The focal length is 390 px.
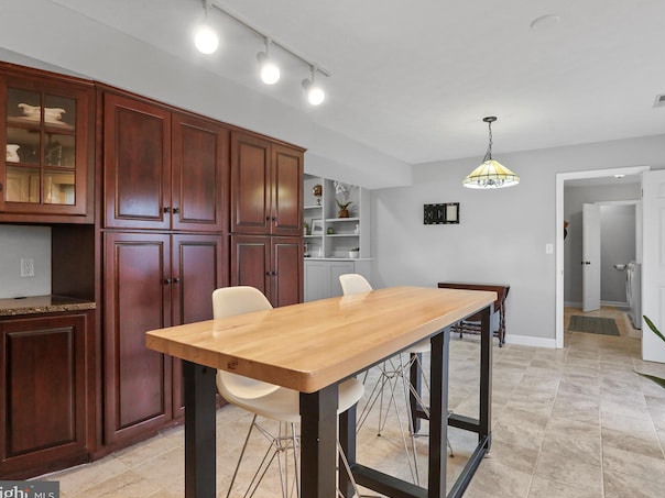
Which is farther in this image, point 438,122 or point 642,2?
point 438,122

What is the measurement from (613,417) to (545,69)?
250 cm

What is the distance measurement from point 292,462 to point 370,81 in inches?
102

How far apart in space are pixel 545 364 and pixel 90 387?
407cm

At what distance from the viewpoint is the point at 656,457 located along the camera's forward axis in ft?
7.44

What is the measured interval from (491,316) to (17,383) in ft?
8.36

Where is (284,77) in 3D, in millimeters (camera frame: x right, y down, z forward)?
(-347, -1241, 2781)

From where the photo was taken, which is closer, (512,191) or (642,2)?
(642,2)

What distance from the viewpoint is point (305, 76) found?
2.78 m

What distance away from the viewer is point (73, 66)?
2.03 m

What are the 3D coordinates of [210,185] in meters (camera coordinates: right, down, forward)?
(-0.87, -0.46, 2.74)

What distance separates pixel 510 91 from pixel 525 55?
61 centimetres

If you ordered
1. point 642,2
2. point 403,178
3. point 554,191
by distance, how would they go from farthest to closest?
point 403,178 > point 554,191 > point 642,2

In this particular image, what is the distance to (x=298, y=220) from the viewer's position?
3506 mm

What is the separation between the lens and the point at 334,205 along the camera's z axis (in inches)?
267

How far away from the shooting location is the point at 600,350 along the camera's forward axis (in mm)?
4607

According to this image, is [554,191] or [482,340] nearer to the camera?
[482,340]

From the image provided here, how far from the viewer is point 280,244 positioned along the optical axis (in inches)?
130

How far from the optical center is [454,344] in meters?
4.87

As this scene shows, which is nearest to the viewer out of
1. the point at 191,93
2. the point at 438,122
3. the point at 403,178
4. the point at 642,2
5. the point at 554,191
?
the point at 642,2

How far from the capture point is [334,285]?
6.15 meters

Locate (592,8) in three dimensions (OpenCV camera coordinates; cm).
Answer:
(133, -123, 199)

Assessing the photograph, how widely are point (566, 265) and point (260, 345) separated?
834 centimetres
